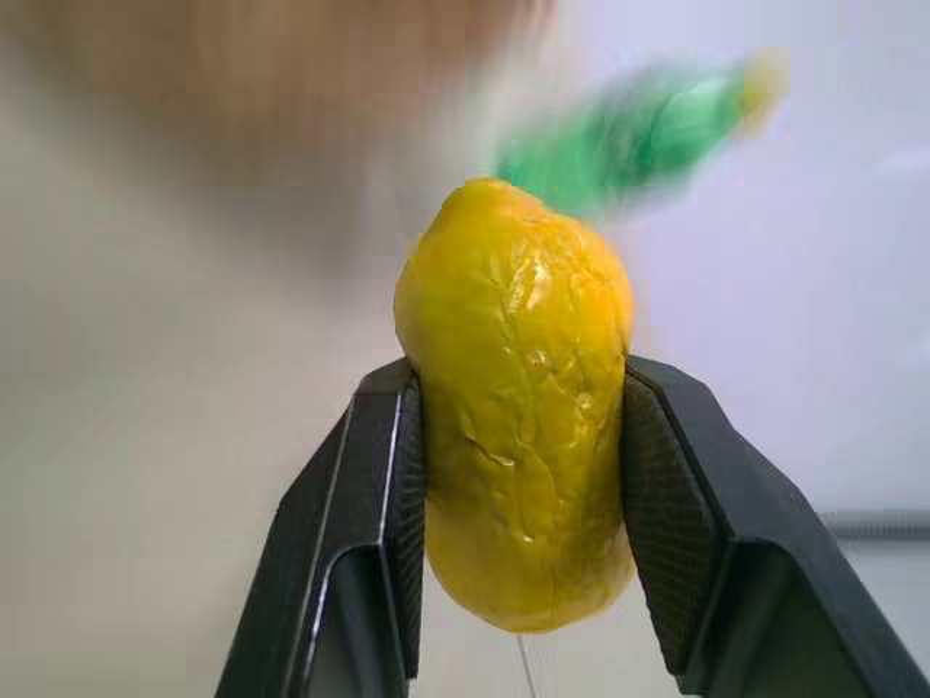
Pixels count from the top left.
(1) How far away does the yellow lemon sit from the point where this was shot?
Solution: Looks like 7.7 cm.
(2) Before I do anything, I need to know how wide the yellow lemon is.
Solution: It's about 2.8 cm across.
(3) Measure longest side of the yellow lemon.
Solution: Roughly 6.9 cm.
